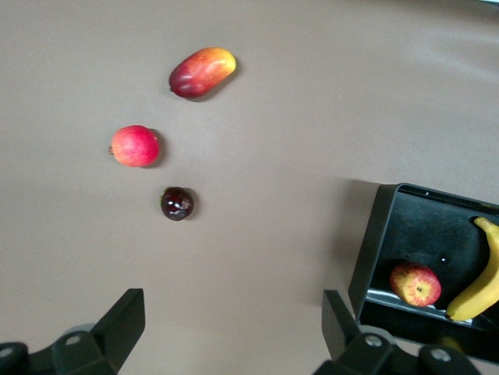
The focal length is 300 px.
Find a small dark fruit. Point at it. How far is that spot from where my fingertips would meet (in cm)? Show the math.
Where the fingertips would meet: at (233, 305), depth ~ 16.4 cm
Small dark fruit: at (177, 202), depth ~ 53.3 cm
Ahead = object depth - fingertip depth = 53.3 - 16.4 = 36.9 cm
Right of the fingertips ~ -12.1 cm
Down from the fingertips ~ -4.1 cm
Total distance = sqrt(ahead**2 + right**2 + down**2) = sqrt(36.9**2 + (-12.1)**2 + (-4.1)**2) = 39.0 cm
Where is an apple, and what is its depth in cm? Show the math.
Pixel: (415, 283)
Edges: (409, 303), (421, 265)
Size in pixels = sqrt((421 - 409)**2 + (303 - 265)**2) = 40 px
Physical size ~ 6.7 cm
Distance from the camera = focal length * physical size / size in pixels = 300 * 6.7 / 40 = 50.2 cm
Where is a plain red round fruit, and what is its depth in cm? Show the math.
Pixel: (134, 148)
Edges: (111, 146), (158, 146)
Size in pixels = 158 - 111 = 47 px
Physical size ~ 7.9 cm
Distance from the camera = focal length * physical size / size in pixels = 300 * 7.9 / 47 = 50.4 cm
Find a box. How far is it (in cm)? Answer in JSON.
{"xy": [418, 224], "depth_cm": 55.2}
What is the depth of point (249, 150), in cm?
56.4
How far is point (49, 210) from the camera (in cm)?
60.7
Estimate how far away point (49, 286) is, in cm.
62.3
